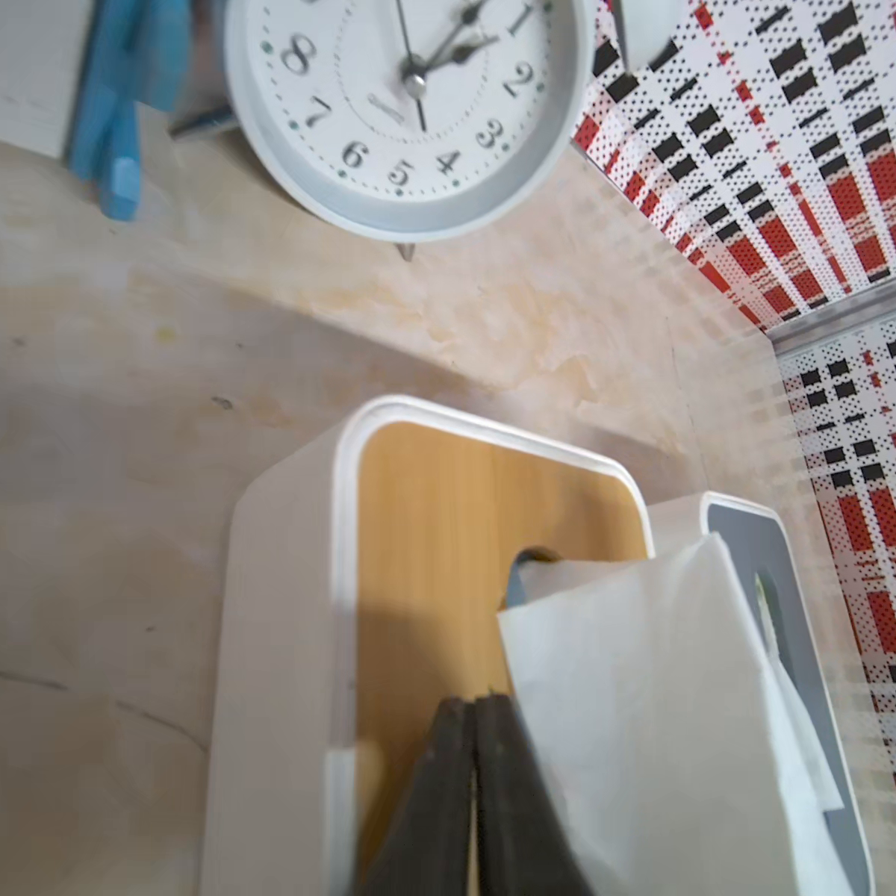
(1) Where's the clock relative to the claw, left or right?
Solution: Left.
(2) in gripper frame, up/down to the clock? Report lengths in inches.
Solution: Up: 4.1 inches.
